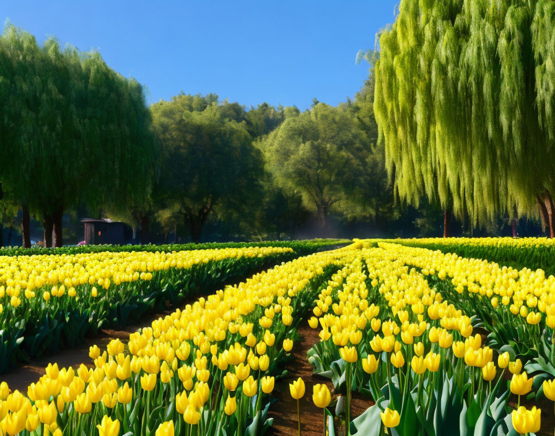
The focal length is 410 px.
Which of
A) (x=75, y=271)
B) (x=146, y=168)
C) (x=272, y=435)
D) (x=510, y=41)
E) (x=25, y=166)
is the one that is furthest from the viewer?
(x=146, y=168)

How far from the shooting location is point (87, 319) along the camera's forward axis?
358 centimetres

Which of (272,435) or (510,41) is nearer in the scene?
(272,435)

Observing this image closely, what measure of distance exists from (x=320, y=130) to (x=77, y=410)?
33.9 m

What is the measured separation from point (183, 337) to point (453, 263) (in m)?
3.98

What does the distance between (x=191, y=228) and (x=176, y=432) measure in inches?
1072

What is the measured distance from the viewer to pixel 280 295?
10.5 feet

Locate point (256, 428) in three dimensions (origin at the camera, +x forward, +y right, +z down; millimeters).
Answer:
(1361, -70, 693)

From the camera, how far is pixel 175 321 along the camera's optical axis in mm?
2057

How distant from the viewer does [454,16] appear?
33.2ft

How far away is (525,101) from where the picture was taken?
8.63 metres

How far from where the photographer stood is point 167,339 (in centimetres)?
192

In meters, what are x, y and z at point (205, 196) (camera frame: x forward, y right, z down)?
(25.39, -4.42, -1.31)

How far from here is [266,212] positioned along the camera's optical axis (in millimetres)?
35562

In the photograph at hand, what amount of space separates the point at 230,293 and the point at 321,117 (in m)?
32.5

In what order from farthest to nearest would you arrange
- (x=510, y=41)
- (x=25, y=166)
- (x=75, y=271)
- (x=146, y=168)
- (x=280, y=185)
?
(x=280, y=185) > (x=146, y=168) > (x=25, y=166) > (x=510, y=41) > (x=75, y=271)

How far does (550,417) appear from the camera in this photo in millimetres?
1930

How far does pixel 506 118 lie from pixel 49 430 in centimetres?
951

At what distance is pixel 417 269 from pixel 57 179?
13606 mm

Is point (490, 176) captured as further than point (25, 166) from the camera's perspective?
No

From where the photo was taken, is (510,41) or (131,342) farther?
(510,41)

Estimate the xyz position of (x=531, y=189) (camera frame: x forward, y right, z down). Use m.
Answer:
(9.34, 5.73, -0.65)

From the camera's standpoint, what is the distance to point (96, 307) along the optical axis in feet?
12.1
